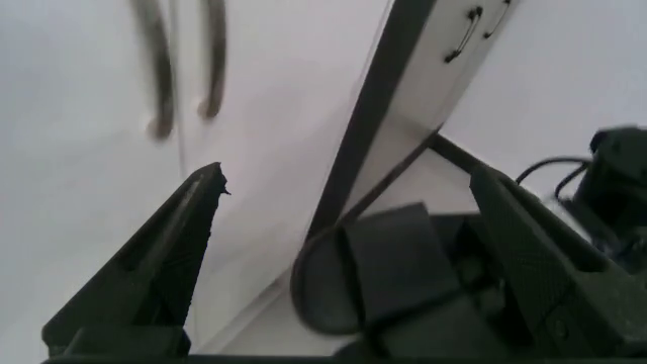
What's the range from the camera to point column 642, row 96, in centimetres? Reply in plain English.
It's 81.0 cm away.
